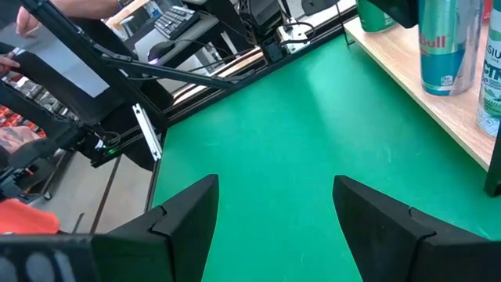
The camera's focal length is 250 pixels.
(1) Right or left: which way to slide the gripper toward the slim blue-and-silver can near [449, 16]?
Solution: right
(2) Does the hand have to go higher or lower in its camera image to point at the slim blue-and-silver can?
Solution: up
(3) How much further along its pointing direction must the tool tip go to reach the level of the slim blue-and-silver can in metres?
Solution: 0.176
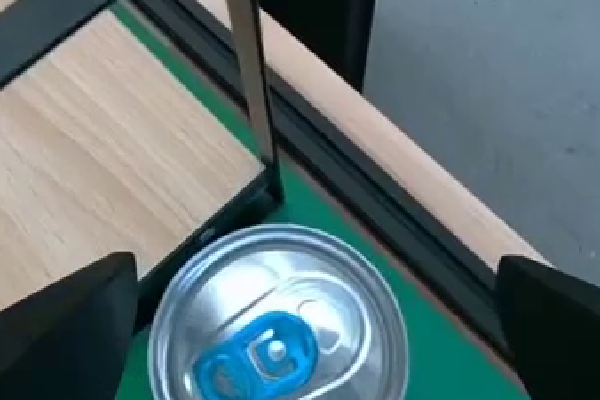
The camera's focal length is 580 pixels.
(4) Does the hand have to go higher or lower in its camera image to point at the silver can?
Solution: down
